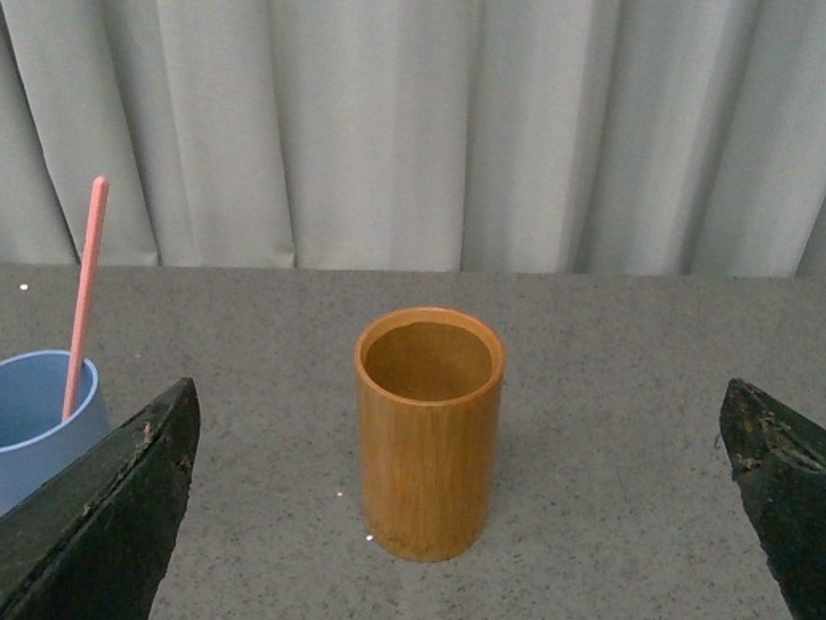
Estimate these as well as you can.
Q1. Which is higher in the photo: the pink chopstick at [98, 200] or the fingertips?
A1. the pink chopstick at [98, 200]

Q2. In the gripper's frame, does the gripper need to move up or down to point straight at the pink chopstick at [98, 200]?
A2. down

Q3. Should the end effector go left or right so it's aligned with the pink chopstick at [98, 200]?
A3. left

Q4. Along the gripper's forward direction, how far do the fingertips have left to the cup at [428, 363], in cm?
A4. ~21.7 cm

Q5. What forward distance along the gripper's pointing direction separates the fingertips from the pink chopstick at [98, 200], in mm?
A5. ~247 mm

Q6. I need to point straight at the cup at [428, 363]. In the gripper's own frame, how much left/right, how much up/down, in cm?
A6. 1.1 cm right, 17.5 cm down

